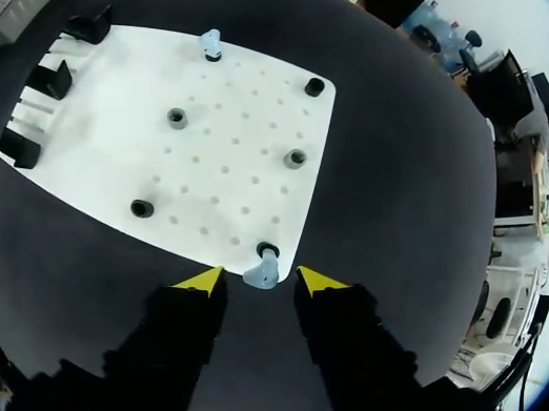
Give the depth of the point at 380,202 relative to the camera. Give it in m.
0.169m
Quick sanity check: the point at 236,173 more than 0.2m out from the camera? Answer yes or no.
no
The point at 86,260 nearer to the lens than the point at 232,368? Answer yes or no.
yes
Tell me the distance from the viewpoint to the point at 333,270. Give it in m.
0.156m
